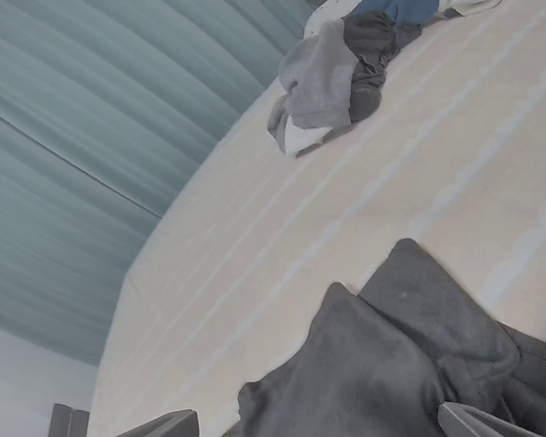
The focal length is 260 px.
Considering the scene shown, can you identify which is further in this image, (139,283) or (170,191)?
(170,191)

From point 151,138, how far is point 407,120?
1.482 meters

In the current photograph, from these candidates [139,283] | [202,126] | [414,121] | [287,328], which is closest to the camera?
[287,328]

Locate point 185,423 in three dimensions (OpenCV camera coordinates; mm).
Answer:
(-33, 68, 72)

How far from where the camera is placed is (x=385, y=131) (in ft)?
0.964

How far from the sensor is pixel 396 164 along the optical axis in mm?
245

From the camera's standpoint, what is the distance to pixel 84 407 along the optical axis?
160.3 cm

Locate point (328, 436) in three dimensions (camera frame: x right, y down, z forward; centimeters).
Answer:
(3.0, 12.8, 12.0)

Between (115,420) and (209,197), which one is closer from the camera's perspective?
(115,420)

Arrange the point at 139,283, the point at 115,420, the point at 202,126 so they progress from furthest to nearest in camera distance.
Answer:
the point at 202,126 → the point at 139,283 → the point at 115,420

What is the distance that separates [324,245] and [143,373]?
461 mm

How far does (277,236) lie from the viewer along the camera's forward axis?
33.3 centimetres

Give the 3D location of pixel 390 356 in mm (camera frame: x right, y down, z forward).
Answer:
(64, 74, 123)

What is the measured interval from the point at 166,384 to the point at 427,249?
405mm

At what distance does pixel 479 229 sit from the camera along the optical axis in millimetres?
145

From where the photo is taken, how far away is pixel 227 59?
1386 millimetres

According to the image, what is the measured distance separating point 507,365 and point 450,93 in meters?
0.277

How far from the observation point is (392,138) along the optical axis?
27.6 centimetres

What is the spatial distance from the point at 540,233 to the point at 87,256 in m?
2.076

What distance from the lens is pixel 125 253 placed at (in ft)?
5.508

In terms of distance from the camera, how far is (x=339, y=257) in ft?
0.751

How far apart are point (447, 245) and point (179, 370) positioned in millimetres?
375

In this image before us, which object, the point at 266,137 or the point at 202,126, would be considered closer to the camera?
the point at 266,137
